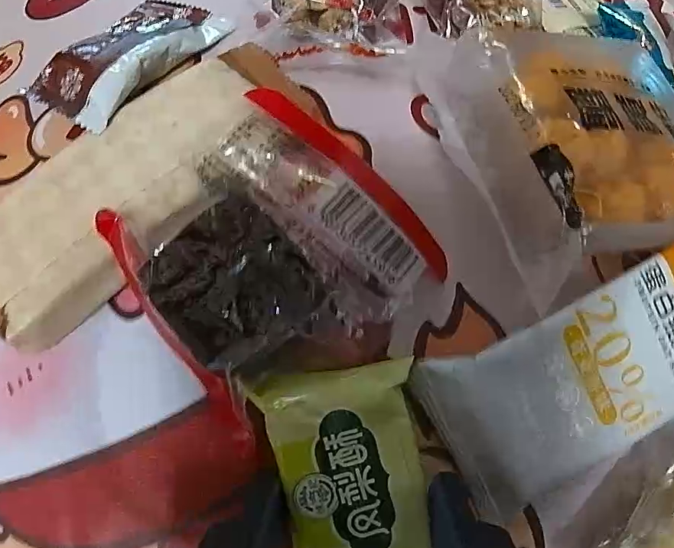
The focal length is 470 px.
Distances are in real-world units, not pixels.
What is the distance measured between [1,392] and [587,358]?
0.571ft

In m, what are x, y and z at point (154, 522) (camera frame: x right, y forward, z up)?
(-0.053, 0.112, -0.067)

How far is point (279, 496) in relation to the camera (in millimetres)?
101

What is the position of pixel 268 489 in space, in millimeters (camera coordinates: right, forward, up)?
(-16, 100, -49)

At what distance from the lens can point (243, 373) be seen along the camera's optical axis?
0.112m

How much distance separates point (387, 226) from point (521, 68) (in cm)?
6.6

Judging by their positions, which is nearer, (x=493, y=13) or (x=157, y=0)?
(x=493, y=13)

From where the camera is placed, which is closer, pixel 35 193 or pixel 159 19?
pixel 35 193

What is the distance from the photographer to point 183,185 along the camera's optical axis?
129mm

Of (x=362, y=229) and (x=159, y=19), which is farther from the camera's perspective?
(x=159, y=19)

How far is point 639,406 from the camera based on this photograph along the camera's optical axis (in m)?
0.101

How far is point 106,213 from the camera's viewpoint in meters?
0.123

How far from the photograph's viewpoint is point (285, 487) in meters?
0.105

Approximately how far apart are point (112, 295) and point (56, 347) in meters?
0.025

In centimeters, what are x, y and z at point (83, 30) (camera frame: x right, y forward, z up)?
(-11.7, 17.7, 12.1)

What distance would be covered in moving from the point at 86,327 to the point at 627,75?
199mm

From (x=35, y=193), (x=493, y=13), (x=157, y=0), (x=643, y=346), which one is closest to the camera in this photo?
(x=643, y=346)

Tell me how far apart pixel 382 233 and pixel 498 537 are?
84 millimetres

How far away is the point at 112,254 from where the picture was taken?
12.3 cm

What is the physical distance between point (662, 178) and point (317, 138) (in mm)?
108

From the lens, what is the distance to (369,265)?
13.0cm

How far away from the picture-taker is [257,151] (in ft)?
0.439

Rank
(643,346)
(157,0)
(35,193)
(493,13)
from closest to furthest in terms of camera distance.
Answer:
(643,346)
(35,193)
(493,13)
(157,0)
